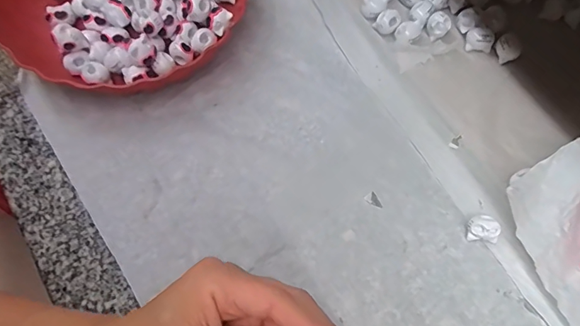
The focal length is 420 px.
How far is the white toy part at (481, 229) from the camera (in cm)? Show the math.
Endpoints: (466, 229), (501, 229)
Actual span ≈ 3.0 cm
Apparent span = 501 - 466 = 35 px
Depth = focal length · actual span / apparent span = 420 · 3.0 / 35 = 36.0 cm
